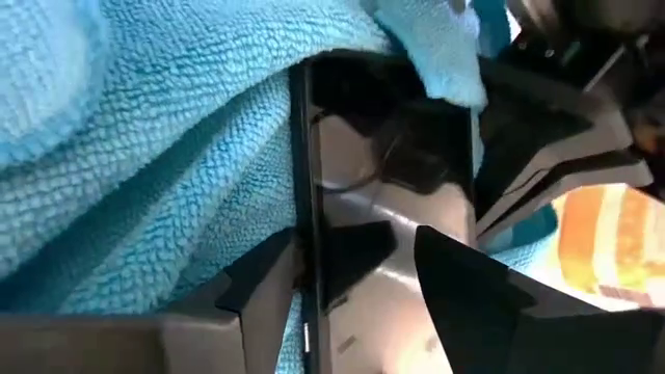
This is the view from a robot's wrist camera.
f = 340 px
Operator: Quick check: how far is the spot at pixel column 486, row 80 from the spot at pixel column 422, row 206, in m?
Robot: Roughly 0.053 metres
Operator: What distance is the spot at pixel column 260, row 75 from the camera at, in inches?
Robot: Roughly 3.3 inches
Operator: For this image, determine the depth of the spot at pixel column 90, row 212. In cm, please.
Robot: Roughly 6.7 centimetres
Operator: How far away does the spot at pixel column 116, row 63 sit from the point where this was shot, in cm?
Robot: Roughly 6.7 centimetres
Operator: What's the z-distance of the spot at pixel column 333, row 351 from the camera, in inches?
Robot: Roughly 4.0 inches
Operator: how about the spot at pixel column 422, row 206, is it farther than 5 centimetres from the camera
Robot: Yes
